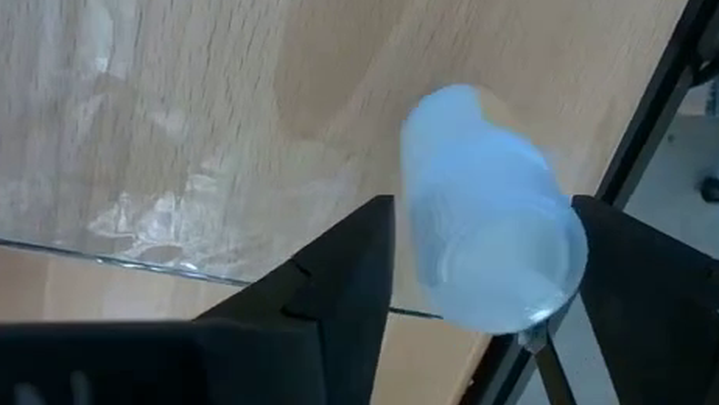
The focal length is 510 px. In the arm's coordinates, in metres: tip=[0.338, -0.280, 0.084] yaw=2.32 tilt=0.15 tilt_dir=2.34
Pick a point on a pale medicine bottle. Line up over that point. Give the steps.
Pale medicine bottle: pixel (476, 220)
Where the gripper would land: (482, 218)
Gap right in the picture ≈ -0.005 m
Gap up in the picture ≈ 0.009 m
Picture right, in the arm's axes = (cos(yaw), sin(yaw)) = (cos(2.32), sin(2.32)) = (-0.681, 0.732)
Picture up, in the arm's axes = (-sin(yaw), cos(yaw)) = (-0.732, -0.681)
Move = gap right · picture right + gap up · picture up = -0.005 · (-0.681, 0.732) + 0.009 · (-0.732, -0.681) = (-0.003, -0.010) m
Target = tip + move = (0.338, -0.280) + (-0.003, -0.010) = (0.335, -0.290) m
Distance to move = √((-0.003)² + (-0.010)²) = 0.010 m
Lined up already (within 0.02 m)? 0.010 < 0.02, so yes
